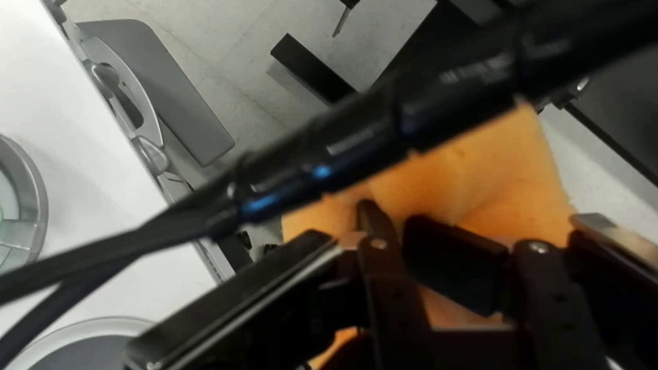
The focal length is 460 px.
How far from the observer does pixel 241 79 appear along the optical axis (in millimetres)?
1230

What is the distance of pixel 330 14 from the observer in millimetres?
1274

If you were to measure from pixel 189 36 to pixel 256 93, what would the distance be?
0.237 meters

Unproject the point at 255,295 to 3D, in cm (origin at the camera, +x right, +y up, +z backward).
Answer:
(-1.7, -2.5, -10.3)

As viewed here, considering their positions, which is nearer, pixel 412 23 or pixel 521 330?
pixel 521 330

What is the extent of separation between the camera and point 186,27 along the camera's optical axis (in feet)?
4.000

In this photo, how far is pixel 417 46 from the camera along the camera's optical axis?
0.701 m

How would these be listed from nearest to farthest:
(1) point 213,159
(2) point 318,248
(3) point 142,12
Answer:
(2) point 318,248
(1) point 213,159
(3) point 142,12

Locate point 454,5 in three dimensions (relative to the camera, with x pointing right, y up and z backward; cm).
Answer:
(14.4, 20.6, -53.1)

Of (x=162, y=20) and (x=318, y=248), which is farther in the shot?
(x=162, y=20)

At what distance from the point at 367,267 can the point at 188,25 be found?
125.8cm

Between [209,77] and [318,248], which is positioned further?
[209,77]

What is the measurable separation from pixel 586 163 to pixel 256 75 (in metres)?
0.954

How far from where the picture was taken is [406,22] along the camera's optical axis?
1.300 meters

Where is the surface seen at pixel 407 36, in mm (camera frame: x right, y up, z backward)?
(219, 418, -1295)

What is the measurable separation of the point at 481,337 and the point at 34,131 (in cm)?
31.1

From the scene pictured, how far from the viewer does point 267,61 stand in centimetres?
124.3

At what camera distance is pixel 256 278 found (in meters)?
0.110

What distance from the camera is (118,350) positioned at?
0.299 m

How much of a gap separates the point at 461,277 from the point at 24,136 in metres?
0.299

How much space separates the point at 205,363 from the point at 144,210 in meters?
0.240

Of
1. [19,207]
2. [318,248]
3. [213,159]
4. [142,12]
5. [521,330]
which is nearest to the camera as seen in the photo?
[521,330]

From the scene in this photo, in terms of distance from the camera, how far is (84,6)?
3.862 ft
